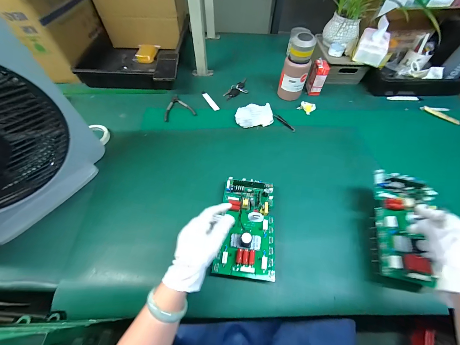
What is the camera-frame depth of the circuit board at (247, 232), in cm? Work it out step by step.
Edge pixels: (257, 180), (242, 278)
Actual size across the line of sight ≈ 22.2 cm
Apparent size = √((257 − 242)² + (278 − 180)²) = 99 px
Focal length ≈ 200 px
Distance = focal length × actual size ÷ apparent size = 200 × 22.2 ÷ 99 = 44.8 cm
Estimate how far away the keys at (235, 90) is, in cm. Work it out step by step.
Edge pixels: (222, 96), (245, 84)
Actual size across the line of sight ≈ 10.0 cm
Apparent size = √((245 − 222)² + (96 − 84)²) = 26 px
Distance = focal length × actual size ÷ apparent size = 200 × 10.0 ÷ 26 = 76.9 cm
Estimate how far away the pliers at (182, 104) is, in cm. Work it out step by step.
Edge pixels: (164, 113), (196, 113)
Actual size across the line of sight ≈ 11.8 cm
Apparent size = 196 − 164 = 32 px
Distance = focal length × actual size ÷ apparent size = 200 × 11.8 ÷ 32 = 73.8 cm
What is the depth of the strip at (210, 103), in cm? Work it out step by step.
Edge pixels: (203, 93), (217, 110)
Actual size across the line of sight ≈ 8.6 cm
Apparent size = √((217 − 203)² + (110 − 93)²) = 22 px
Distance = focal length × actual size ÷ apparent size = 200 × 8.6 ÷ 22 = 78.2 cm
